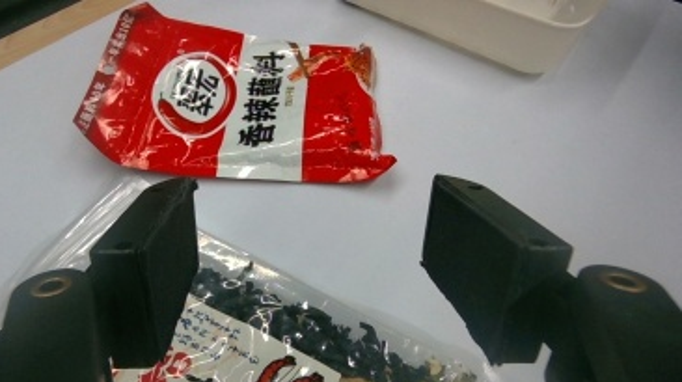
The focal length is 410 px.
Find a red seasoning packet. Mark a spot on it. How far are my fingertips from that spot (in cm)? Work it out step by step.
Where the fingertips would meet: pixel (304, 206), depth: about 10.8 cm
Red seasoning packet: pixel (213, 103), depth: about 31.2 cm
Ahead = object depth - fingertip depth = 31.2 - 10.8 = 20.4 cm
Right of the fingertips: about -6.1 cm
Down from the fingertips: about -8.8 cm
Total distance = sqrt(ahead^2 + right^2 + down^2) = sqrt(20.4^2 + (-6.1)^2 + (-8.8)^2) = 23.0 cm
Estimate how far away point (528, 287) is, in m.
0.077
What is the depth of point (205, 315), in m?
0.209
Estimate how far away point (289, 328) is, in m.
0.206
